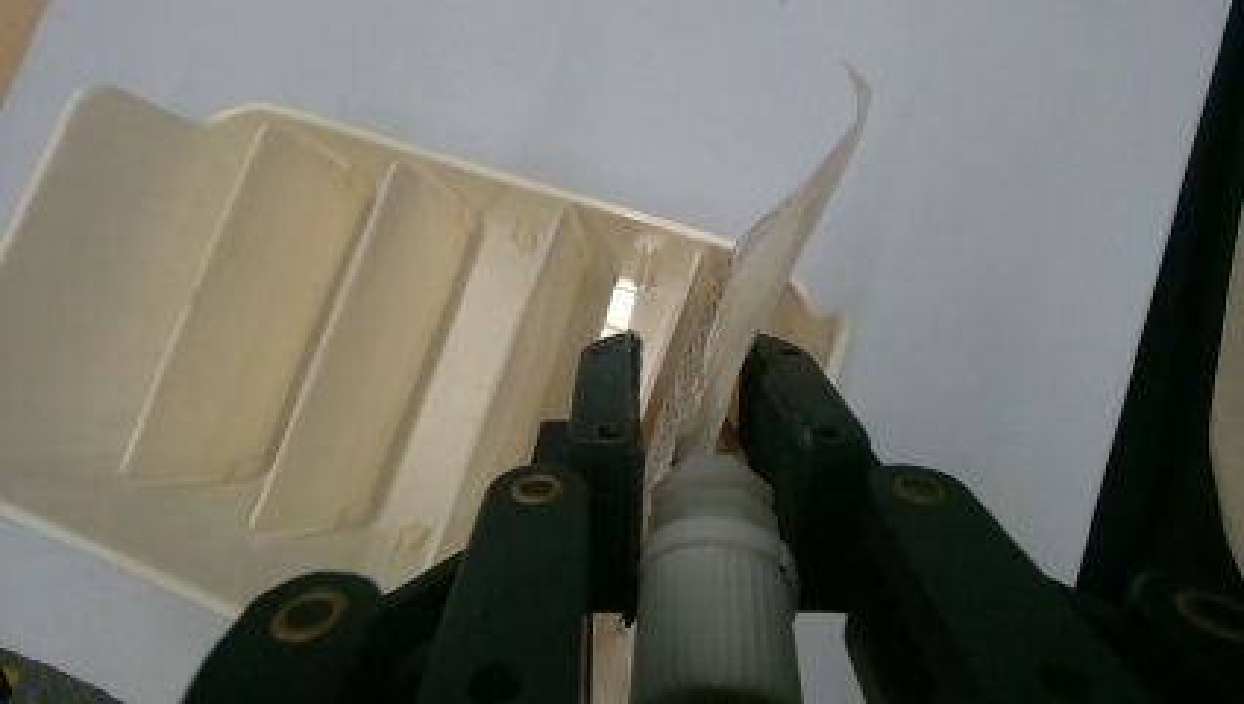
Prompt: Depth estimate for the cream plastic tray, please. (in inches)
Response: 9.2 in.

